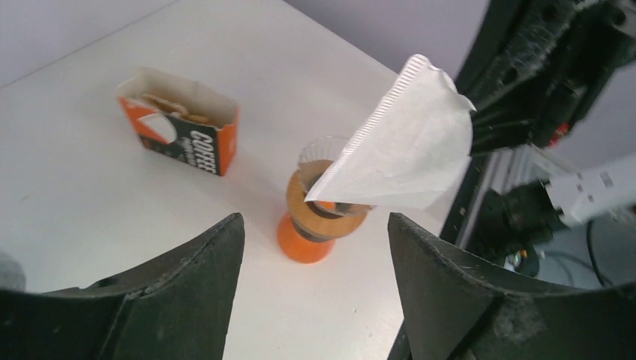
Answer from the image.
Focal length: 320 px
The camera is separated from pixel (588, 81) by 17cm.
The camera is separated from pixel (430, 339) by 9cm.
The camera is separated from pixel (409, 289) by 12cm.
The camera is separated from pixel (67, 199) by 44cm.
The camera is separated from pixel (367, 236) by 53cm.
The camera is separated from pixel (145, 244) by 44cm.
